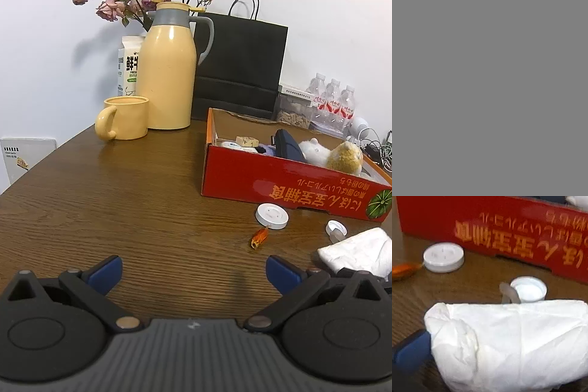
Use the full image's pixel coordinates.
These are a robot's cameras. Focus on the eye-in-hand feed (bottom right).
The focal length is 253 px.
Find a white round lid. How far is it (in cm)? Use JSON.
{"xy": [443, 258], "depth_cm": 23.5}
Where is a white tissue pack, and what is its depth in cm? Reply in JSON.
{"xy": [510, 344], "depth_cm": 11.4}
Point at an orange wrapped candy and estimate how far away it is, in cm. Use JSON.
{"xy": [400, 271], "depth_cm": 21.3}
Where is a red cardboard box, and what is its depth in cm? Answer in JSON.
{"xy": [539, 246], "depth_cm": 22.4}
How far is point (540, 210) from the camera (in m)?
0.203
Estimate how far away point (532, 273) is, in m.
0.235
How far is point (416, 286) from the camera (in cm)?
21.3
